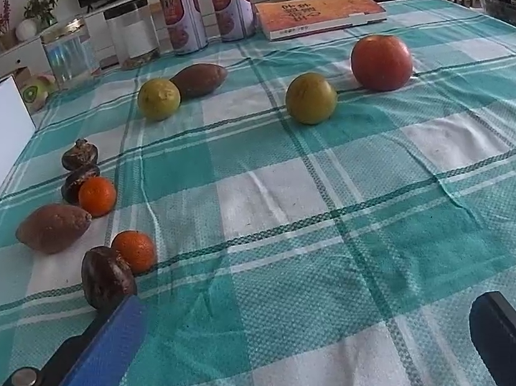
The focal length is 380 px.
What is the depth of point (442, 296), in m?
0.205
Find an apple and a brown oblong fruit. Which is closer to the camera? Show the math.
Apple: pixel (381, 58), depth: about 38.0 cm
Brown oblong fruit: pixel (107, 279), depth: about 20.4 cm
Comparison: 20.4 < 38.0
Closer: brown oblong fruit
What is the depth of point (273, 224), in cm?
27.0
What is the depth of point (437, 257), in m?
0.227
